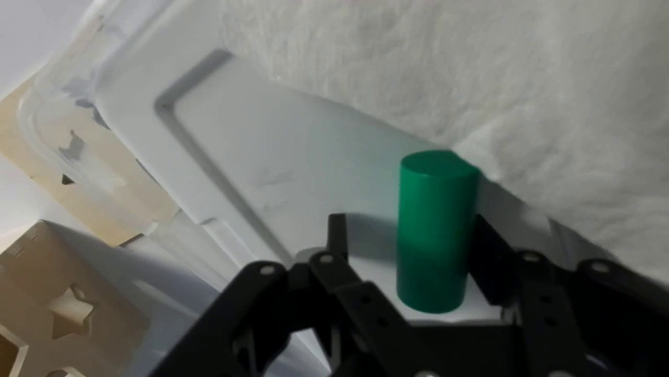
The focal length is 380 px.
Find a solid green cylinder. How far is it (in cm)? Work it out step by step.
Position in the image: (438, 230)
Endpoints: (397, 229), (472, 233)
Apparent span = √((472 − 397)² + (233 − 229)²) = 75 px
Real span ≈ 2.8 cm
Distance = focal length × real span ÷ apparent span = 380 × 2.8 ÷ 75 = 14.2 cm
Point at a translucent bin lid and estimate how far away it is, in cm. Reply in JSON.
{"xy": [251, 157], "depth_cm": 15.4}
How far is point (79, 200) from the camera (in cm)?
29.5
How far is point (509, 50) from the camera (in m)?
0.086
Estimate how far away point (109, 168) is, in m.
0.279
